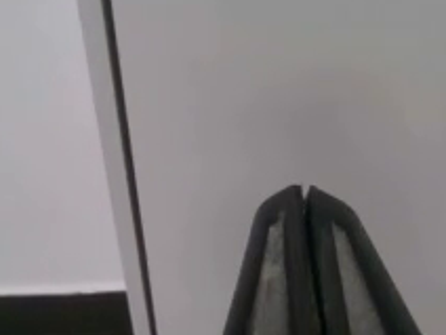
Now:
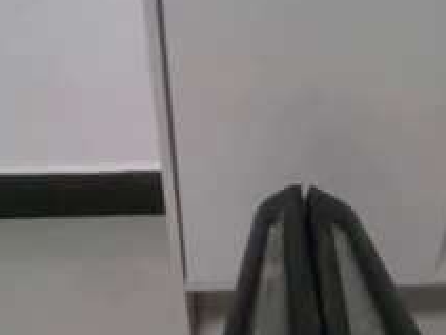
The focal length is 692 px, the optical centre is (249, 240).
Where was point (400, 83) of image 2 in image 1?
out of view
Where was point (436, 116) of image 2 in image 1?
out of view
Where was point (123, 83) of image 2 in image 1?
[95, 195]
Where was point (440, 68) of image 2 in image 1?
out of view
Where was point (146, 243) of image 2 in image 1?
out of view
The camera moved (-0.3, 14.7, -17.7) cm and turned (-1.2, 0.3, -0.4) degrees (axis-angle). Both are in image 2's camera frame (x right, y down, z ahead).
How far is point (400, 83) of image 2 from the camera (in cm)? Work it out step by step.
Match in image 1: out of view, so can't triangulate
Depth by eye ≈ 60.2 cm
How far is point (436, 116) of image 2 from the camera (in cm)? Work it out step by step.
Match in image 1: out of view, so can't triangulate
Depth by eye ≈ 62.9 cm
